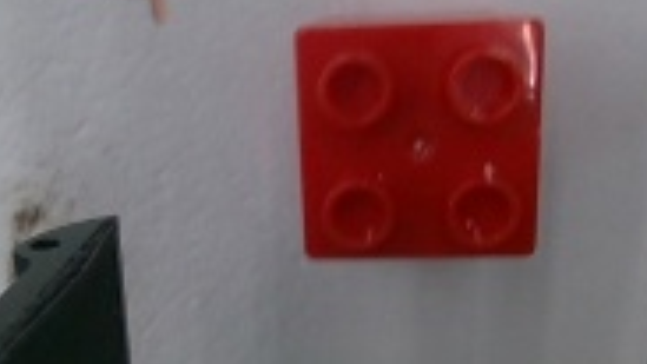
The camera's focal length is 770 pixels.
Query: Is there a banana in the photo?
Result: No, there isn't.
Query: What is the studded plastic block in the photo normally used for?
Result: It is normally used for building things by connecting it to other blocks.
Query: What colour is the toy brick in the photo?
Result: The toy brick is red.
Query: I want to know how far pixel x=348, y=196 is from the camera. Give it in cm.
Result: 10.1 cm
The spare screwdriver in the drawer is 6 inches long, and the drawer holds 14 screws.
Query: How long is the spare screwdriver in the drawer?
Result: The spare screwdriver is 6 inches long.
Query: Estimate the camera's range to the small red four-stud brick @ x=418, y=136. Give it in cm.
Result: 9.9 cm
